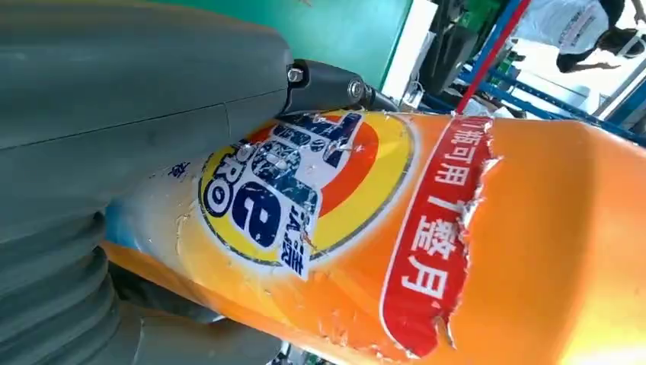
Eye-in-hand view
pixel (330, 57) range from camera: 22.8 inches
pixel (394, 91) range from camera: 36.8 inches
